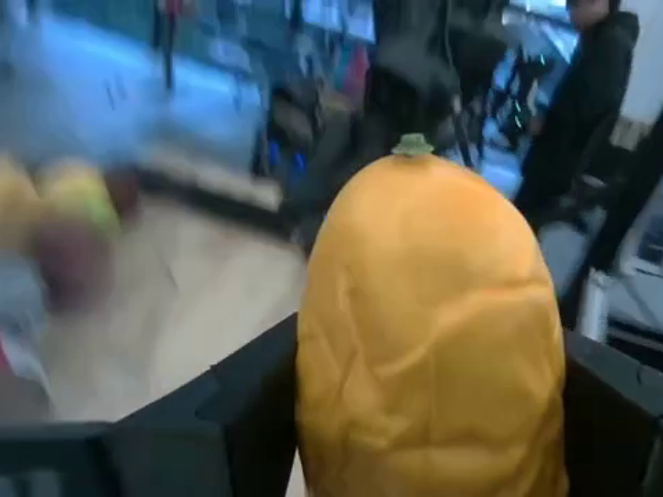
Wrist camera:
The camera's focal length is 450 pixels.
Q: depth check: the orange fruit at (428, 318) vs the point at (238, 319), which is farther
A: the point at (238, 319)
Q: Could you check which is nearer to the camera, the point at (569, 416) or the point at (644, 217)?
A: the point at (569, 416)
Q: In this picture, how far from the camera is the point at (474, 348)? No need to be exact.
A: ~7 centimeters
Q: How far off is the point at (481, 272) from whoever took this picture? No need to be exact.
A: ~7 centimeters
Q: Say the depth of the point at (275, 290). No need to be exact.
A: ~57 centimeters
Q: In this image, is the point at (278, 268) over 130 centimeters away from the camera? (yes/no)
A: no
